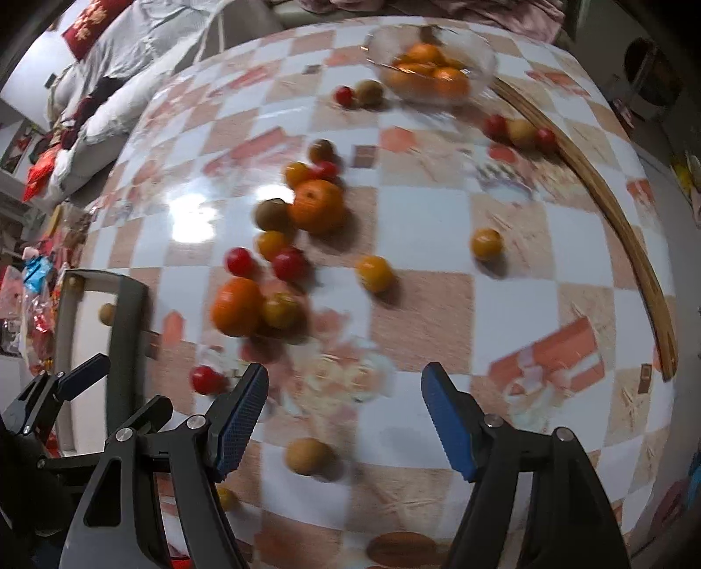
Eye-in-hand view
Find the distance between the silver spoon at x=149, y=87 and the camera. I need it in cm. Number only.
Not found
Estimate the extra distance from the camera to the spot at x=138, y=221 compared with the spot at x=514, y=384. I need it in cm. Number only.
10
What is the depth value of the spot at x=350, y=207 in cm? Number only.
18
